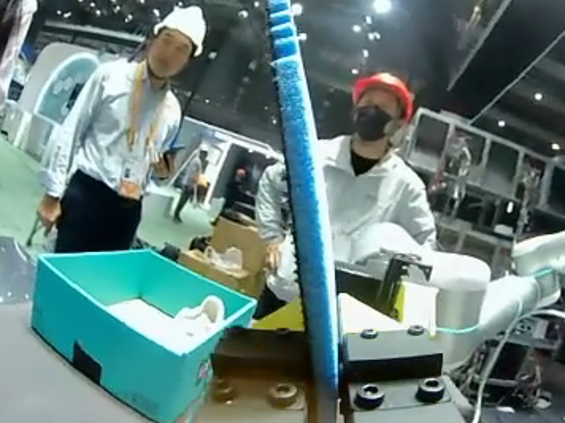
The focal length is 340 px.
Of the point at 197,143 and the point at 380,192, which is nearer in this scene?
the point at 380,192

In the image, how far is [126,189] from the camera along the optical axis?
3.941 feet

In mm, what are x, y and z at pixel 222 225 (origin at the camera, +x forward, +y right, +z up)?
(3357, -602, -149)

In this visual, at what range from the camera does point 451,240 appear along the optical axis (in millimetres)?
2217

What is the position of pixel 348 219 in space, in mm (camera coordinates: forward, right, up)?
(1100, 217, -27)

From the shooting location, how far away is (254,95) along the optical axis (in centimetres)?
655.1

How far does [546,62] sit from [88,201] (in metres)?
5.809

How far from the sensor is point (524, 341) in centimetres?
195.2

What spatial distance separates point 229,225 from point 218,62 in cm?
486.8

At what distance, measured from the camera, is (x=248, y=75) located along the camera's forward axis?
6.622 m

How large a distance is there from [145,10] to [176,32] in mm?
7319

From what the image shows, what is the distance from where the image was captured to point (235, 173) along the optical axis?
603.0 cm

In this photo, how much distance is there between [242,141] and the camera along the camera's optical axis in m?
6.296

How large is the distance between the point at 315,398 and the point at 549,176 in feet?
9.383

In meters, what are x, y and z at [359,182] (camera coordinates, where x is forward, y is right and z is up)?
(1.092, 0.254, 0.094)

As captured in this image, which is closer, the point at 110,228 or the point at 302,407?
the point at 302,407

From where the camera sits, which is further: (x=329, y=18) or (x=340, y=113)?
(x=340, y=113)

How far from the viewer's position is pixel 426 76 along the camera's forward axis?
5393mm

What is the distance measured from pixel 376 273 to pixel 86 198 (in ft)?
3.875

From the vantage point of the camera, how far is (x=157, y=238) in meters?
4.251

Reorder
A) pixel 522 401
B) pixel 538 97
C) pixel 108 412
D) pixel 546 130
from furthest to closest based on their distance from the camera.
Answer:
pixel 546 130 > pixel 538 97 > pixel 522 401 > pixel 108 412

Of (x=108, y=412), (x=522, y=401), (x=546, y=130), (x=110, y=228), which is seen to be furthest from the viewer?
(x=546, y=130)

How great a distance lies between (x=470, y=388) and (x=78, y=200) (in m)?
2.809
